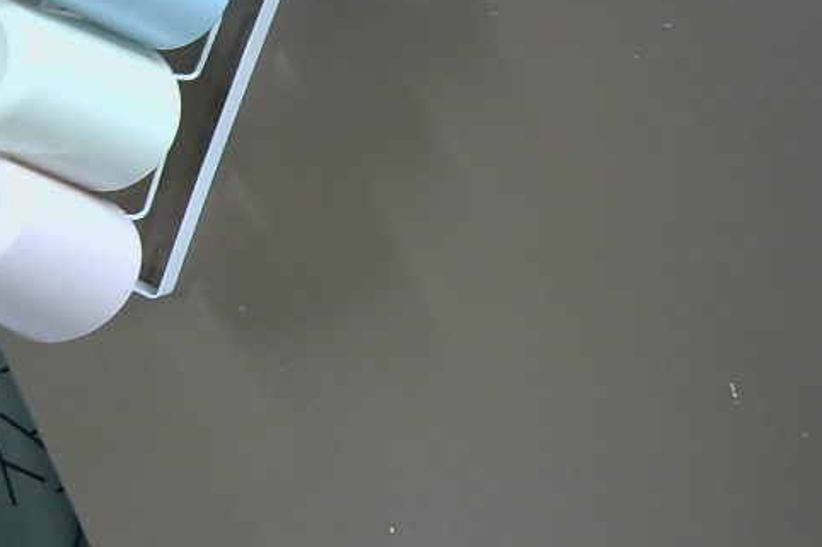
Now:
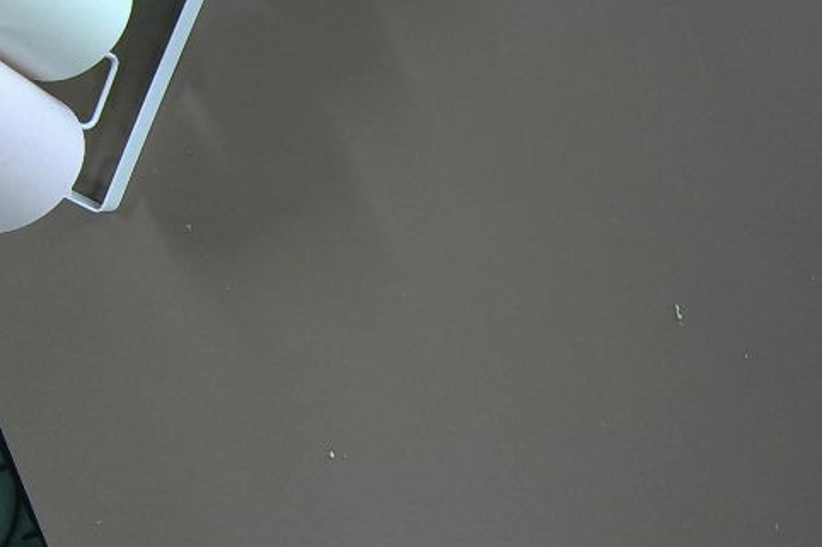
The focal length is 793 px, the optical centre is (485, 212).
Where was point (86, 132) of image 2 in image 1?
[139, 223]
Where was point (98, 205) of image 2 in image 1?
[154, 290]
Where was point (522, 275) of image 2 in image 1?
[572, 353]
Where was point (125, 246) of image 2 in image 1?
[181, 327]
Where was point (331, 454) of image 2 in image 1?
[391, 529]
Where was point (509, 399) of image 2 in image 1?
[562, 475]
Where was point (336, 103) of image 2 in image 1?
[381, 185]
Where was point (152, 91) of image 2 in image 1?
[201, 179]
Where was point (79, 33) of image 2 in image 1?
[132, 150]
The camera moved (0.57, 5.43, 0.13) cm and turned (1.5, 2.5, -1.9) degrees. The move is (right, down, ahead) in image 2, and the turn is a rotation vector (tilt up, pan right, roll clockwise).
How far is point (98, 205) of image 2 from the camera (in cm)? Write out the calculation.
In image 1: (154, 290)
Lens distortion: small
Corrected for the turn = (154, 290) rotated by (-1.5, -2.5, 1.9) degrees = (109, 301)
Parallax in y = 301 − 205 = 96 px
Pixels from centre = 301 − 212 = 89 px
Depth = (focal length × move down − pixels from centre × move ahead) / parallax = (793 × 5.43 − 89 × 0.13) / 96 = (4305.99 − 11.57) / 96 = 4294.42 / 96 = 44.7 cm
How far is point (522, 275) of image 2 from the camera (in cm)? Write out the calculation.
In image 1: (572, 353)
Lens distortion: small
Corrected for the turn = (572, 353) rotated by (-1.5, -2.5, 1.9) degrees = (532, 376)
Parallax in y = 376 − 275 = 101 px
Pixels from centre = 376 − 212 = 164 px
Depth = (focal length × move down − pixels from centre × move ahead) / parallax = (793 × 5.43 − 164 × 0.13) / 101 = (4305.99 − 21.32) / 101 = 4284.67 / 101 = 42.4 cm
